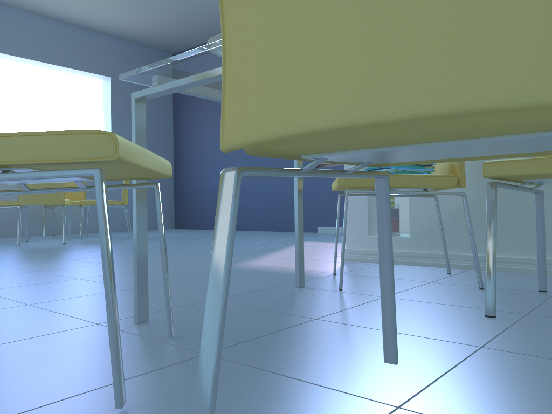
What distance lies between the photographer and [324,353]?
890mm

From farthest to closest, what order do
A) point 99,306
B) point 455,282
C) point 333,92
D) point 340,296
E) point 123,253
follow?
point 123,253
point 455,282
point 340,296
point 99,306
point 333,92

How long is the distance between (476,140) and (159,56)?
682 centimetres

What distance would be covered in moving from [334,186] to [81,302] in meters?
0.94

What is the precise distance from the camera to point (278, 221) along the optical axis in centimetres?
558

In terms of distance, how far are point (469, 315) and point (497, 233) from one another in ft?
2.94

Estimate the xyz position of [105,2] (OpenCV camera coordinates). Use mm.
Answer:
(-1817, -2185, 5107)

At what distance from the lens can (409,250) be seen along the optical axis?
86.7 inches

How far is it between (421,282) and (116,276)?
3.98 feet

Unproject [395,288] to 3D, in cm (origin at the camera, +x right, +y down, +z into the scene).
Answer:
(40, 27, 158)

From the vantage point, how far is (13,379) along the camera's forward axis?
0.77m

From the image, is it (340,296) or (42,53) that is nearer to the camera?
(340,296)

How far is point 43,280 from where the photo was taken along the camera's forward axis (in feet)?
6.20

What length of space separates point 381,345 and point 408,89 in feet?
2.29

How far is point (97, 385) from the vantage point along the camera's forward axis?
0.74 meters

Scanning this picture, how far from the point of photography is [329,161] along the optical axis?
650 mm

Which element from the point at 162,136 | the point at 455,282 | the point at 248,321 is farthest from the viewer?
the point at 162,136

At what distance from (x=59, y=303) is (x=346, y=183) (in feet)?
3.12

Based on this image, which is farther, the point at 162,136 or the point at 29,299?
the point at 162,136

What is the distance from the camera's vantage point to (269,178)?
5669 millimetres

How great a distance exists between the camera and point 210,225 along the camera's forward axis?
250 inches

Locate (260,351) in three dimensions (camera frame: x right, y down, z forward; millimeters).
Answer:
(-29, 274, 909)

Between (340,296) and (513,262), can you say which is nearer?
(340,296)
